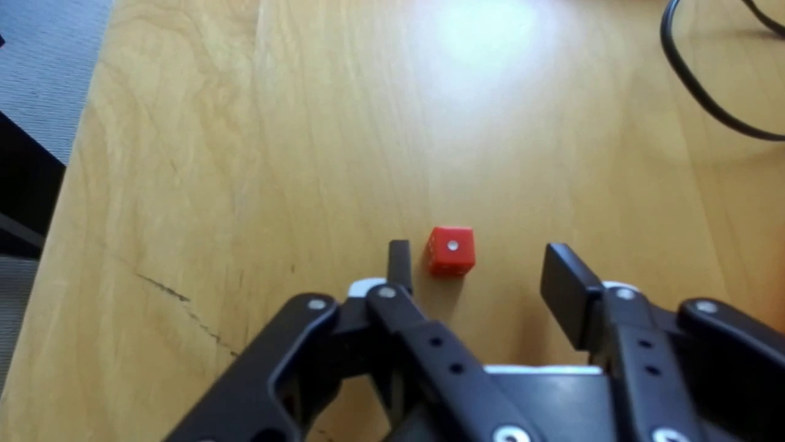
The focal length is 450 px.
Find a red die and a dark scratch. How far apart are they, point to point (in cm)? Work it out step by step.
Red die: pixel (451, 243), depth: about 16.6 cm
Dark scratch: pixel (164, 289), depth: about 16.5 cm
Difference across the image: about 10.6 cm
Depth difference = 16.6 - 16.5 = 0.1 cm
Total distance = sqrt(difference across the image^2 + depth difference^2) = sqrt(10.6^2 + 0.1^2) = 10.6 cm
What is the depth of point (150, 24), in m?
0.21
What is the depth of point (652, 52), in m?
0.23
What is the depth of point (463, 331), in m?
0.17
